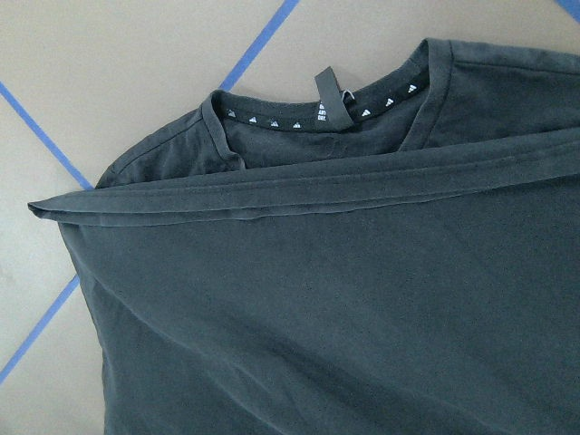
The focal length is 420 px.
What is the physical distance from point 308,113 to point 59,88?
27.4 cm

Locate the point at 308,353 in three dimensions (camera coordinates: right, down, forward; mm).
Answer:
(15, 116, 352)

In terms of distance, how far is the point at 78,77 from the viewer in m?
0.422

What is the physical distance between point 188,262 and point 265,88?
0.170 metres

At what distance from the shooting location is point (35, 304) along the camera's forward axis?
19.19 inches

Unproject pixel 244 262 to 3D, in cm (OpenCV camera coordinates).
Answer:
(-4.1, 4.0, 36.7)

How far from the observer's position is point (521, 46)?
11.52 inches

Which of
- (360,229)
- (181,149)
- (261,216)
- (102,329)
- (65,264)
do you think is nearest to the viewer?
(360,229)

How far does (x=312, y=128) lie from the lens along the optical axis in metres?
0.343

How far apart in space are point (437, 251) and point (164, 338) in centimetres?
26.5

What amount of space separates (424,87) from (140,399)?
1.280 feet

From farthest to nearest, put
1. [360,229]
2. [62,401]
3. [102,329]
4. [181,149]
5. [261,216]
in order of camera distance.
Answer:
[62,401]
[102,329]
[181,149]
[261,216]
[360,229]

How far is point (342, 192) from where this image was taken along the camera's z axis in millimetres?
329

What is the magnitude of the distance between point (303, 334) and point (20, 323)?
36.8 cm

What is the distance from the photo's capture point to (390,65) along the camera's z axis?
1.061ft

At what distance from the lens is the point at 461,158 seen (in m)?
0.299

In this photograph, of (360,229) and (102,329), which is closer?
(360,229)

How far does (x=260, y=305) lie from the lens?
361 millimetres

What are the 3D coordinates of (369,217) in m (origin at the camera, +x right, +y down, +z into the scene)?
(0.062, 0.001, 0.331)

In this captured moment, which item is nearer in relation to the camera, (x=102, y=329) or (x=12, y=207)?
(x=102, y=329)

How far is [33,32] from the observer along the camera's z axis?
43.3cm

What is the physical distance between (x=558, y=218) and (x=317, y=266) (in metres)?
0.178

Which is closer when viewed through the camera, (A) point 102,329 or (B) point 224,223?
(B) point 224,223
